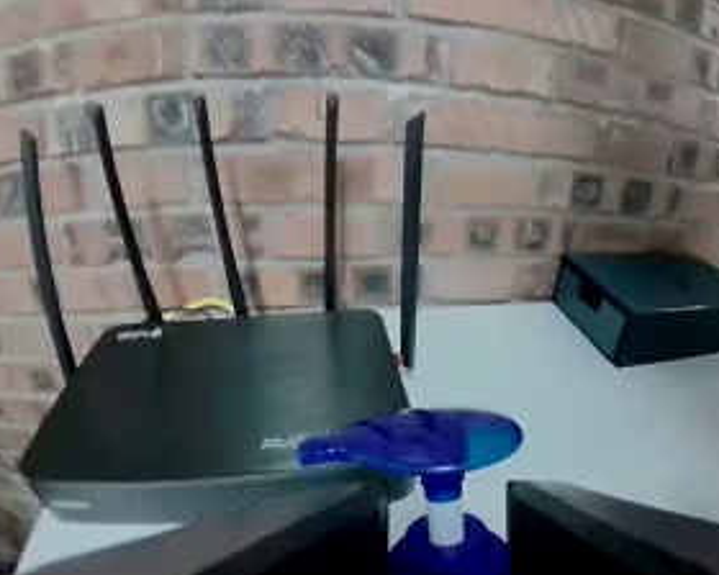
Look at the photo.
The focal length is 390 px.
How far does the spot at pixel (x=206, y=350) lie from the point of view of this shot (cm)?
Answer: 30.3 cm
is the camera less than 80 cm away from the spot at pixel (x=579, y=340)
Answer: yep
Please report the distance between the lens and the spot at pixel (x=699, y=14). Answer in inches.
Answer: 11.6 in
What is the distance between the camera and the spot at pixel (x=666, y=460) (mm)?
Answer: 214 mm
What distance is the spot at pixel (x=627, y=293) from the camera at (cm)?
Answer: 32.7 cm
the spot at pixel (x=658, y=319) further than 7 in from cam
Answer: yep
